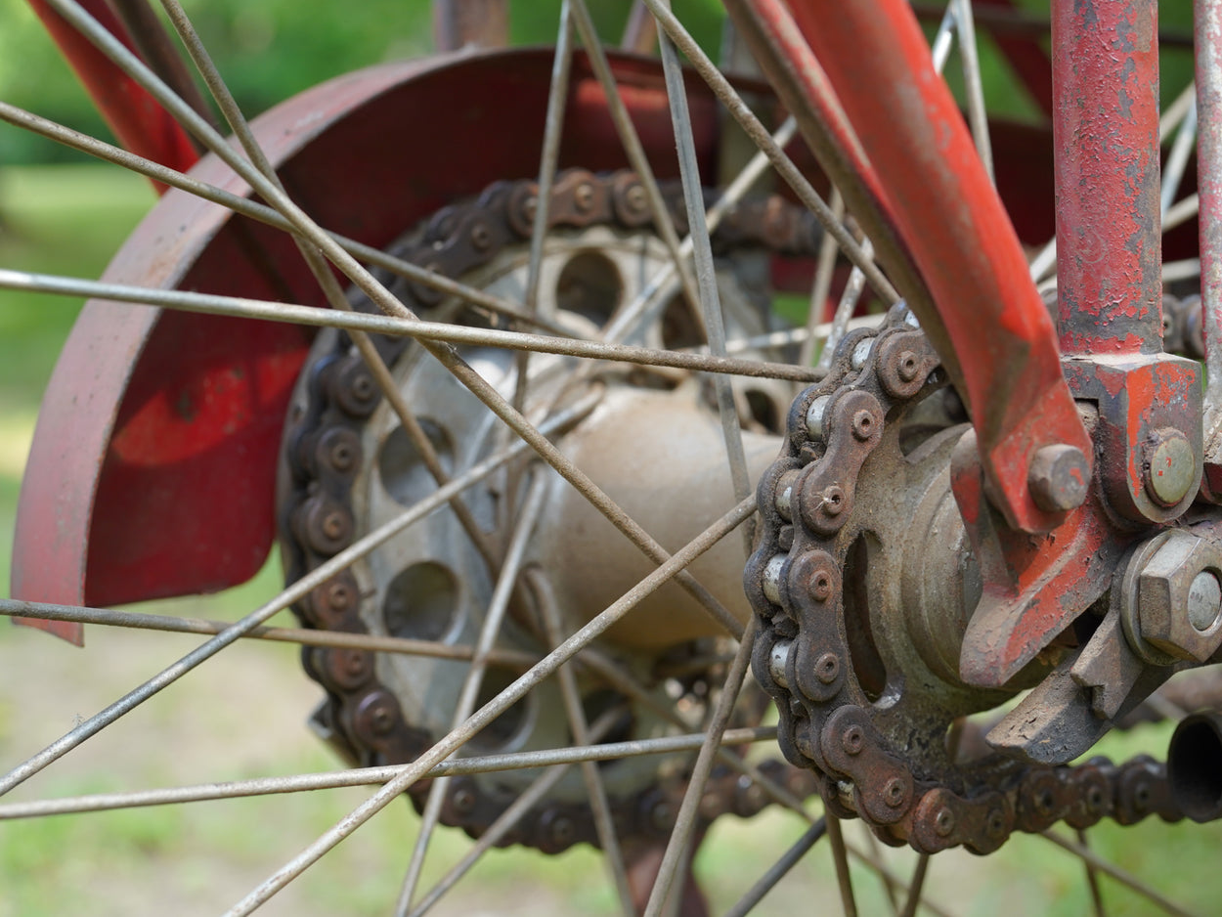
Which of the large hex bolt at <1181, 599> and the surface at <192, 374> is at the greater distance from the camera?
the surface at <192, 374>
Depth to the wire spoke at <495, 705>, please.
34cm
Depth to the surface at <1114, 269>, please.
33cm
